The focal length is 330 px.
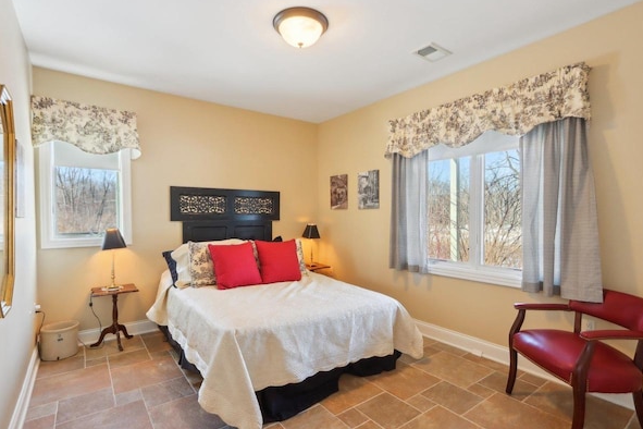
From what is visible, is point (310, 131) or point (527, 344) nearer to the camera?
point (527, 344)

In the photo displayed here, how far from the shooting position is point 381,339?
2.59 metres

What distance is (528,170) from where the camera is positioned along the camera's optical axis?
2.53m

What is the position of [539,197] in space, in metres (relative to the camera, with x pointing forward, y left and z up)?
(2.50, -1.66, 0.13)

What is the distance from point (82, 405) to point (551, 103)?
3843 mm

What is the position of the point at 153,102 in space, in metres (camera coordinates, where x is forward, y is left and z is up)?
(3.59, 1.79, 1.20)

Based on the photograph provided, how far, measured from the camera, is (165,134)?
3664mm

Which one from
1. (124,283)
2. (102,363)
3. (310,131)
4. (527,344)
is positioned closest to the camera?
(527,344)

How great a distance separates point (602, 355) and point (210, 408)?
2.29 metres

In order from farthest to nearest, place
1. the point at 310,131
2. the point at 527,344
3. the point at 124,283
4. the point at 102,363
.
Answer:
1. the point at 310,131
2. the point at 124,283
3. the point at 102,363
4. the point at 527,344

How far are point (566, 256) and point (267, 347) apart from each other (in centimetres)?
213

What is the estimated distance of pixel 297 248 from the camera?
3686 mm

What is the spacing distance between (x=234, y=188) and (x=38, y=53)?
2108 mm

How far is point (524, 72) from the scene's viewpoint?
2610 mm

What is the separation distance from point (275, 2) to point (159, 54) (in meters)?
1.26

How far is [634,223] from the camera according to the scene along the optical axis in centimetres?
212

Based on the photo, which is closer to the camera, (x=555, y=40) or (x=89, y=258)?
(x=555, y=40)

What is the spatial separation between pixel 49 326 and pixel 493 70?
4.50 metres

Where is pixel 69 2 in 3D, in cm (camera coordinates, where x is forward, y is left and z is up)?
(213, 160, 135)

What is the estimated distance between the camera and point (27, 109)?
2751mm

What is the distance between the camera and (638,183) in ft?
6.89

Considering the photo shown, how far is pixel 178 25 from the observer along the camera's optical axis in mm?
2358
